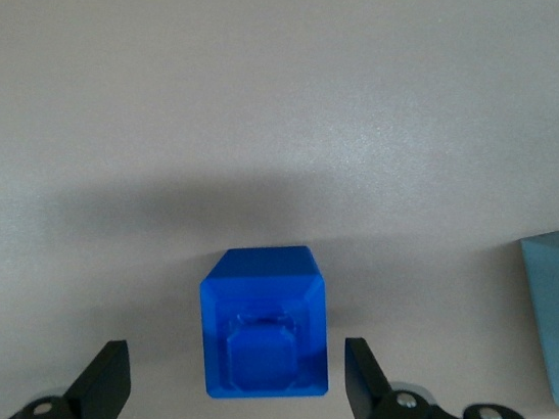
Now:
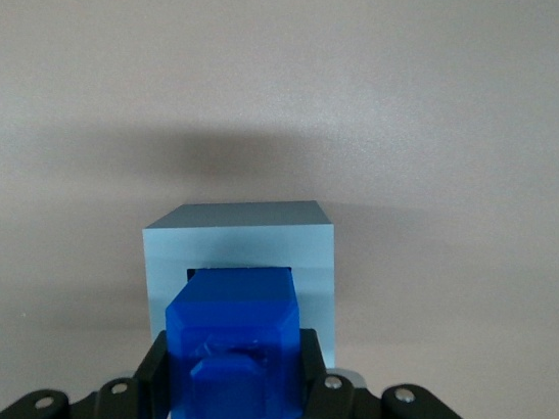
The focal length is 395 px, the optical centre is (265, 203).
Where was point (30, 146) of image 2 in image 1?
[314, 212]
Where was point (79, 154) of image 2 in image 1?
[377, 211]
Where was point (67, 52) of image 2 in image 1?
[345, 89]
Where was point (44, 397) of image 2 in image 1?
on the gripper
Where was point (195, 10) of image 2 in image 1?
[492, 10]
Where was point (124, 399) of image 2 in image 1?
on the gripper
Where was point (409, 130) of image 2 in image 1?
out of view
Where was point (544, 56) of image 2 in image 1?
out of view
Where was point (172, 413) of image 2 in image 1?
on the gripper
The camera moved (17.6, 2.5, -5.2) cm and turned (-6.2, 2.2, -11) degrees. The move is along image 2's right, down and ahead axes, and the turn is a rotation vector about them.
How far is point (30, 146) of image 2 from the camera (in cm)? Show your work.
Match in image 1: (314, 212)
Lens distortion: small
Without the rotation = (314, 212) rotated by (6.2, -2.2, 11) degrees = (300, 177)
Disparity in x = 300 − 30 = 270 px
Pixels from centre = 300 − 265 = 35 px
Depth = (focal length × move right − pixels from centre × move ahead) / disparity = (395 × 17.6 − 35 × (-5.2)) / 270 = (6952 − (-182)) / 270 = 7134 / 270 = 26.4 cm
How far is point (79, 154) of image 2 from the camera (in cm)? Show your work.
Match in image 1: (377, 211)
Lens distortion: small
Without the rotation = (377, 211) rotated by (6.2, -2.2, 11) degrees = (361, 188)
Disparity in x = 361 − 79 = 282 px
Pixels from centre = 361 − 265 = 96 px
Depth = (focal length × move right − pixels from centre × move ahead) / disparity = (395 × 17.6 − 96 × (-5.2)) / 282 = (6952 − (-499.2)) / 282 = 7451.2 / 282 = 26.4 cm
